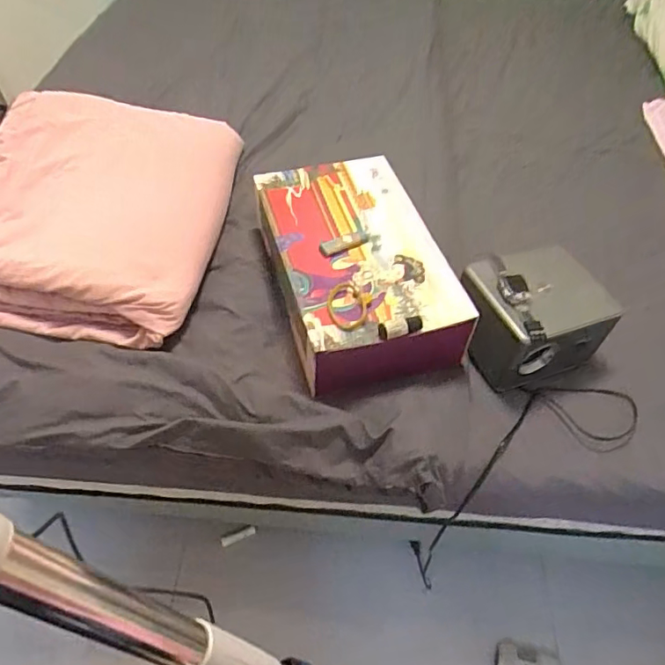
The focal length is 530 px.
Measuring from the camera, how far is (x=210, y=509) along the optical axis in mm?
1156

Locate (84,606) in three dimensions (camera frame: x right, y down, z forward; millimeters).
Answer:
(-106, 117, 227)

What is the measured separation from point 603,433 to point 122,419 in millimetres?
698

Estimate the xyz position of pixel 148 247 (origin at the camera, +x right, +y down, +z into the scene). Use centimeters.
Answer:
(-29.8, -13.7, 86.3)

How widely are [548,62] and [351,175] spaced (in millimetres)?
1000

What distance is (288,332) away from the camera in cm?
86.4

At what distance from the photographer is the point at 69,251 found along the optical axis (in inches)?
32.88

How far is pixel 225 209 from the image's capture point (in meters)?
1.009

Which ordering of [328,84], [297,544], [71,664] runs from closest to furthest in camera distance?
[71,664] → [297,544] → [328,84]

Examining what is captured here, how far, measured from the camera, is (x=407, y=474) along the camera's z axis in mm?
698

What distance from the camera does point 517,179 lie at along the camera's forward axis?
123.5 cm

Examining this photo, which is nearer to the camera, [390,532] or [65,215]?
[65,215]

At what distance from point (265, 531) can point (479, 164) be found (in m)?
0.955

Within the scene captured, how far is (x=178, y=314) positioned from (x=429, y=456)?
1.372 ft

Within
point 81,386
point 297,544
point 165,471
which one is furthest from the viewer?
point 297,544

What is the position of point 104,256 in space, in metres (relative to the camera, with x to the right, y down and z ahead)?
(-0.360, -0.120, 0.842)

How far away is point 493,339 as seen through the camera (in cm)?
80.3

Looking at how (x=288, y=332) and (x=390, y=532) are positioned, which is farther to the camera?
(x=390, y=532)

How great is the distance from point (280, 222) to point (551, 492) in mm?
588

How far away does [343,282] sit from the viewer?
79.0 centimetres

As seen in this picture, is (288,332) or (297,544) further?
(297,544)

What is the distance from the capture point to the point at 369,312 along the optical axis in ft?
2.490

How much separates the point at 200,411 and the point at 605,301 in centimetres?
63.0
